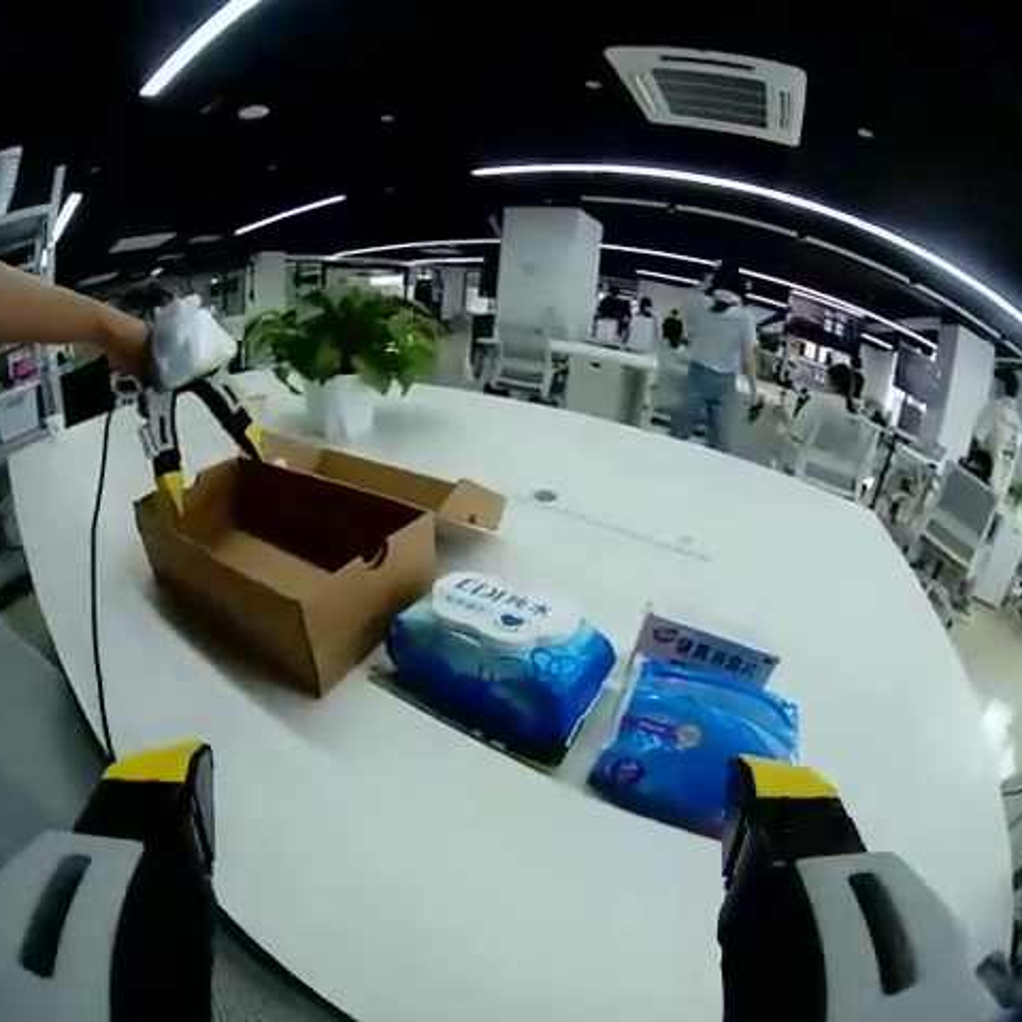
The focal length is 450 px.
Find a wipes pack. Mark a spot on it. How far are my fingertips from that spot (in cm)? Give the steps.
Where the fingertips would meet: pixel (508, 732), depth ≈ 12.8 cm
Wipes pack: pixel (503, 658), depth ≈ 27.3 cm
Ahead = object depth - fingertip depth = 27.3 - 12.8 = 14.5 cm
Right of the fingertips ≈ 0.9 cm
Down from the fingertips ≈ 1.3 cm
Distance = √(ahead² + right² + down²) = √(14.5² + 0.9² + 1.3²) = 14.6 cm
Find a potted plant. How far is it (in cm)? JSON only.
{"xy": [356, 341], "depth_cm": 72.8}
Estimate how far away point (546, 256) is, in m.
4.643
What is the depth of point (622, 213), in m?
4.306
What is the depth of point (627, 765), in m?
0.236
